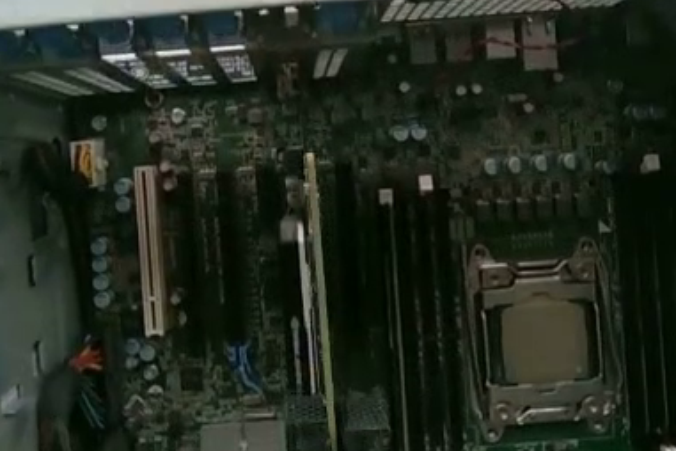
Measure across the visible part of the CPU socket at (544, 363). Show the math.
Physical span: about 8.2 cm
Endpoints: (539, 262), (547, 422)
Apparent span = sqrt((547 - 539)^2 + (422 - 262)^2) = 160 px
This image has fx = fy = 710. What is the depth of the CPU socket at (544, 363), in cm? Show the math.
Distance from the camera = focal length * physical span / apparent span = 710 * 8.2 / 160 = 36.4 cm
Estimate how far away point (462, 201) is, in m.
0.367
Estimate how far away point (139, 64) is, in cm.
28.4
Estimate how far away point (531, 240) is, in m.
0.365
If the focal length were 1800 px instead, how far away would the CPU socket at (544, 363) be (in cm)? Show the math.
Distance from the camera = focal length * physical span / apparent span = 1800 * 8.2 / 160 = 92.2 cm
